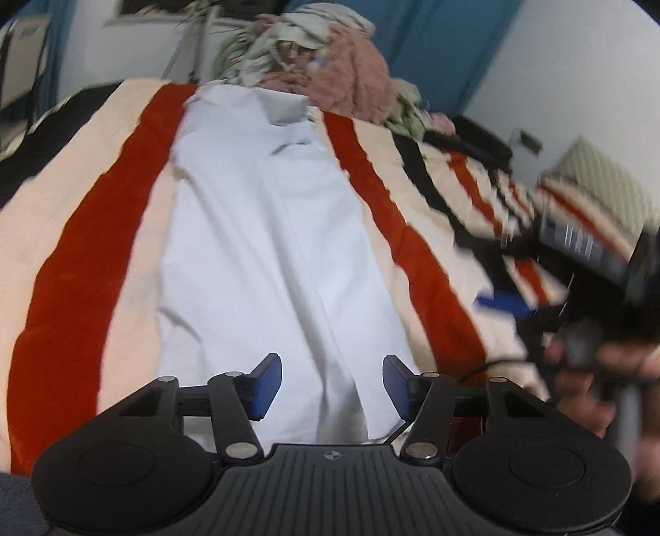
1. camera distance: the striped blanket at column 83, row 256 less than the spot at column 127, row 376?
no
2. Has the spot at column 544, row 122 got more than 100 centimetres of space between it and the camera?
yes
